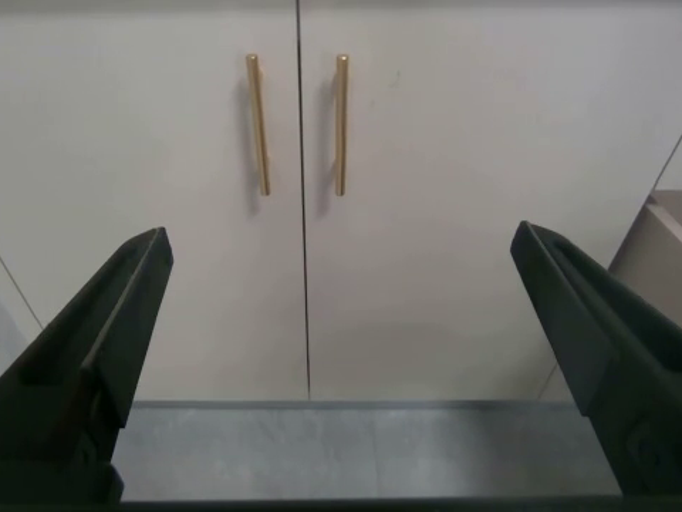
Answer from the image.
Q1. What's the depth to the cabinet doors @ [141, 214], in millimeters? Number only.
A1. 496

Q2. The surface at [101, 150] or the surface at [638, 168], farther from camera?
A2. surface at [638, 168]

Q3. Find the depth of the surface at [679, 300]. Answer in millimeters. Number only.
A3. 547

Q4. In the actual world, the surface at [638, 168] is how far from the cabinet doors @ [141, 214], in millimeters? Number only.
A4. 540

